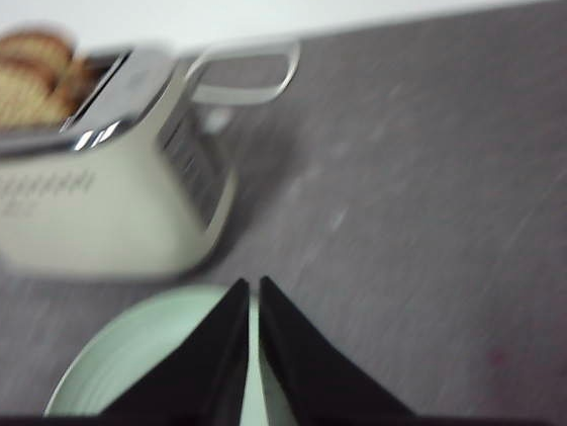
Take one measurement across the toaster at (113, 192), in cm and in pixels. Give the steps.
Actual size: about 20.4 cm
Edge pixels: (108, 51), (116, 276)
Size in pixels = sqrt((116 - 108)^2 + (276 - 51)^2) = 225 px
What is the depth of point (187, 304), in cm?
38.3
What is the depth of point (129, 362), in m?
0.37
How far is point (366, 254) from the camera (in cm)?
39.4
